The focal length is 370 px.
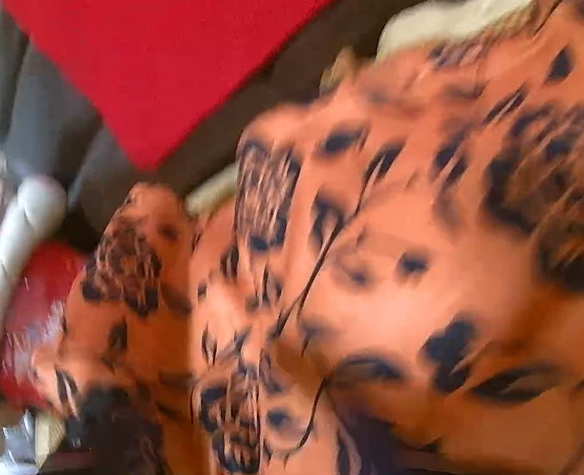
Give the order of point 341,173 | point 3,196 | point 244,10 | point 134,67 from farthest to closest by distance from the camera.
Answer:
point 3,196 → point 134,67 → point 244,10 → point 341,173

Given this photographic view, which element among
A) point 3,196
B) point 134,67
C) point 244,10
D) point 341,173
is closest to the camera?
point 341,173

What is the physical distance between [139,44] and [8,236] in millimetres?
390

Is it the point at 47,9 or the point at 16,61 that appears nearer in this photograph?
the point at 47,9

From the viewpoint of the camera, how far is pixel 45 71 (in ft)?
1.634

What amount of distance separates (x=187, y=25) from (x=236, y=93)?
0.322 ft

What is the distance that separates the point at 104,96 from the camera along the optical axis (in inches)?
17.70

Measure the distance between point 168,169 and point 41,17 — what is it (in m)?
0.346

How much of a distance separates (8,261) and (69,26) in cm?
40.0

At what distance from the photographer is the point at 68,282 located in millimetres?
574

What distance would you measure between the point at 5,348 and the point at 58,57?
500 millimetres

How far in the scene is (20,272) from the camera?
0.513 metres

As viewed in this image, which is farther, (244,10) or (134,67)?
(134,67)

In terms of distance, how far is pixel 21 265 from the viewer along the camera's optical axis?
1.690 feet

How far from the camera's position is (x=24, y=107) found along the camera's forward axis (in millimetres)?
582

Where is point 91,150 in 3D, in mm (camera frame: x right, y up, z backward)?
(-324, 154, -531)

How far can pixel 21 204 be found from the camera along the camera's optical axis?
51.0cm

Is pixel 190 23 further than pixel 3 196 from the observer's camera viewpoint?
No

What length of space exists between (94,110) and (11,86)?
32.2cm

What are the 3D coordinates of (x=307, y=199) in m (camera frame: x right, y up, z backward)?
(0.007, 0.018, -0.171)

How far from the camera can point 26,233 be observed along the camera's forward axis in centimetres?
51.9

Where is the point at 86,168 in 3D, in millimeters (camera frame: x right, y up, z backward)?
(-342, 128, -548)

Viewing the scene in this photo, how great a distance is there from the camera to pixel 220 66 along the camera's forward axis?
1.209 feet
